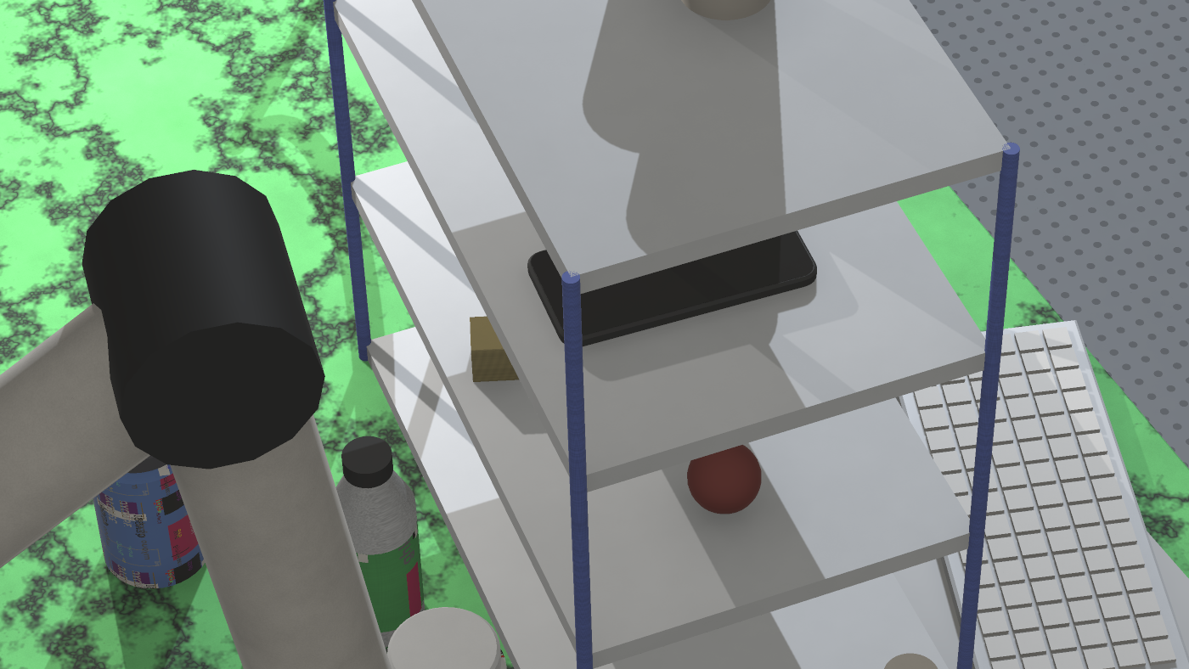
Input: How far off is the ball at (725, 480) from whoever took this picture, in m? Return JSON.
Output: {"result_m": 2.0}
Input: If you measured from the camera, would the cube at (488, 353) or pixel (949, 39) be closer? Return JSON.
Output: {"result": "cube at (488, 353)"}
Input: So is the bottle at (382, 531) further from the camera than 1 m, would you say? Return JSON.
Output: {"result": true}
Input: Estimate the camera's range to the keyboard at (1050, 515). (Unit: m) Return JSON.
Output: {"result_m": 2.2}
